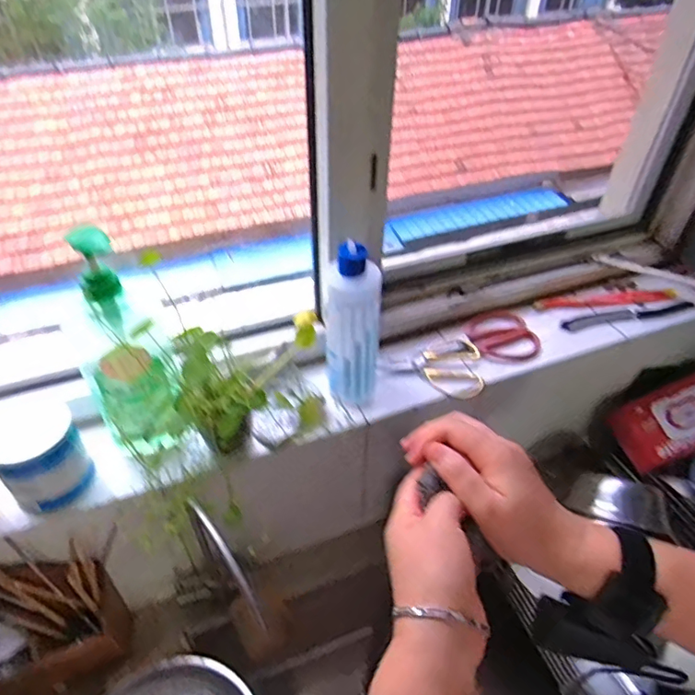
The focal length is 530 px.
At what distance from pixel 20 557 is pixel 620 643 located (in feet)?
1.886

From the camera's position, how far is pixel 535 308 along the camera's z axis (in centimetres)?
82.9

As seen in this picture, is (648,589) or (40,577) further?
(40,577)

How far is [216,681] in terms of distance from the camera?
0.641 m

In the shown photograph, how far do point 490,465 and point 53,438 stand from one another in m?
0.441

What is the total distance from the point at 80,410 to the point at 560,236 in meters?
0.759

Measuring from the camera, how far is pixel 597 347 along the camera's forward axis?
779 millimetres

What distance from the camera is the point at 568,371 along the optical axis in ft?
3.067

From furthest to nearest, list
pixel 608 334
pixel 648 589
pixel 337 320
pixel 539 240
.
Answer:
pixel 539 240 → pixel 608 334 → pixel 337 320 → pixel 648 589

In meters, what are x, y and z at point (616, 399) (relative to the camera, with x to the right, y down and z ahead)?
(0.466, 0.091, 0.914)

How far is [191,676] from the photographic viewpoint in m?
0.650

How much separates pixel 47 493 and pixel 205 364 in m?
0.258

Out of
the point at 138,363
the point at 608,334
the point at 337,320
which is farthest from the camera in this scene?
the point at 608,334

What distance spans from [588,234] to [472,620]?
2.494 feet

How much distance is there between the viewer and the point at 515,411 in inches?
37.71

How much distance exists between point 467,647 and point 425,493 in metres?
0.098

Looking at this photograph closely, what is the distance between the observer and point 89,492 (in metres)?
0.577

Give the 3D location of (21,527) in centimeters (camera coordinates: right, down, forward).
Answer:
(-34.3, 19.0, 54.9)

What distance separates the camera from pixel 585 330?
2.624ft

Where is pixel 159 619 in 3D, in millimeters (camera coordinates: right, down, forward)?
(-263, 382, 731)

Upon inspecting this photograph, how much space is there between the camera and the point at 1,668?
0.550m

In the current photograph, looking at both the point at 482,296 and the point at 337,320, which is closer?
the point at 337,320

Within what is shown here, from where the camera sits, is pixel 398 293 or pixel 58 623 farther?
pixel 398 293
